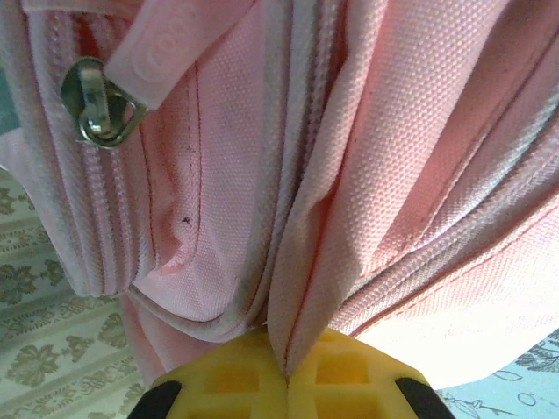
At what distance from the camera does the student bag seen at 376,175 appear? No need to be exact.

6 centimetres

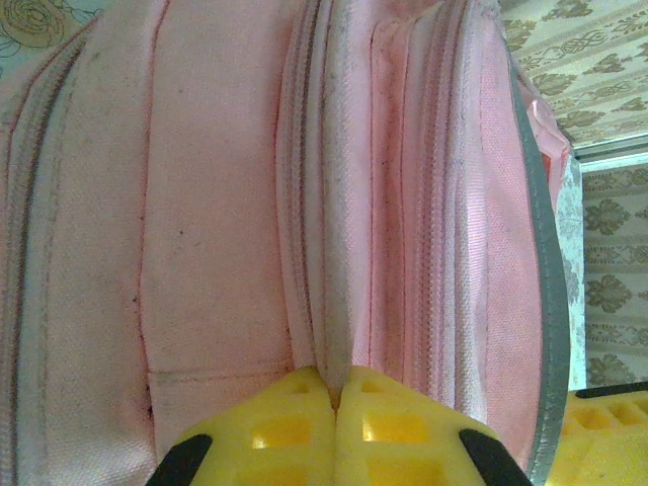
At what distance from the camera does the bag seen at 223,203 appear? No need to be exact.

9 centimetres

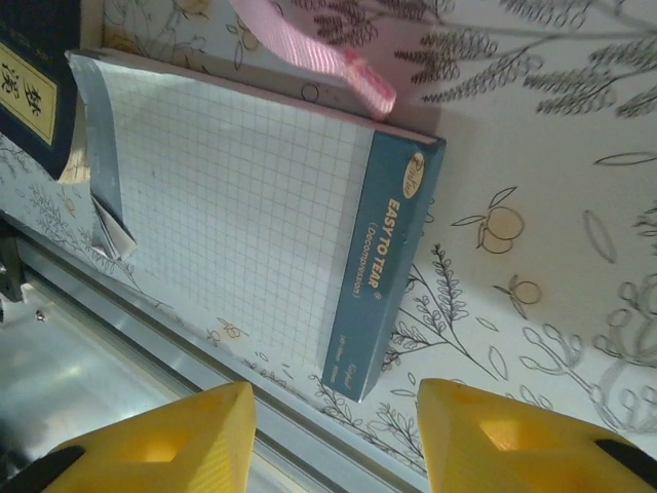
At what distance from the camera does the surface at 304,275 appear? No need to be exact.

13 centimetres

